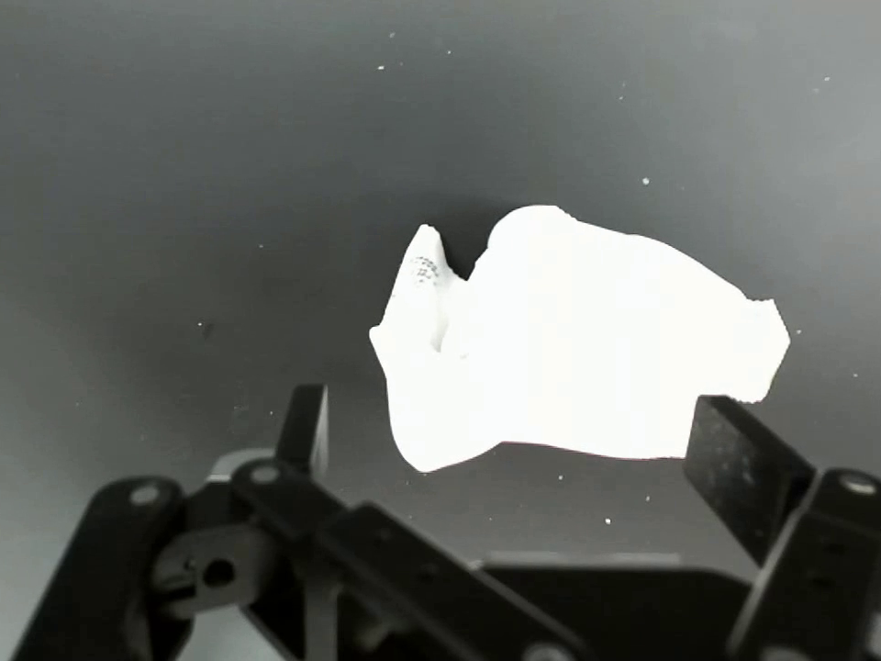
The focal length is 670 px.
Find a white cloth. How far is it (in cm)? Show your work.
Position in the image: (562, 352)
Edge pixels: (373, 345), (782, 321)
Apparent size = √((782 − 373)² + (345 − 321)²) = 410 px
Physical size ≈ 18.7 cm
Depth = focal length × physical size ÷ apparent size = 670 × 18.7 ÷ 410 = 30.6 cm
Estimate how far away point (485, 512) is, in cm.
36.2
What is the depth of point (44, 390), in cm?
36.0
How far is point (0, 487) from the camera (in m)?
0.389
